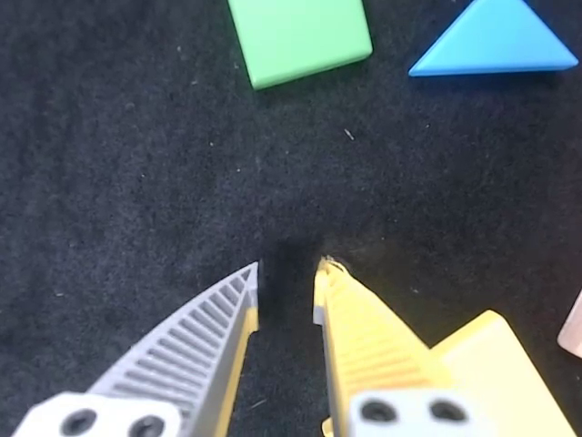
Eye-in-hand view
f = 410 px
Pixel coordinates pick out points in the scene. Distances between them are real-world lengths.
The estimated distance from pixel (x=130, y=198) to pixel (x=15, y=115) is 5 centimetres.
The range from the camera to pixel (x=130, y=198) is 14 centimetres.
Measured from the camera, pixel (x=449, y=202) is 14 centimetres away.
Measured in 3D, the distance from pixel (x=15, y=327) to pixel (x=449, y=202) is 16 centimetres.
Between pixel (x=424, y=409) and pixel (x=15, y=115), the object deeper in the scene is pixel (x=15, y=115).
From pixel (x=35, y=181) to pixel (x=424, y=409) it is 14 centimetres.
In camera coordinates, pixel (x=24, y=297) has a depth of 15 centimetres.
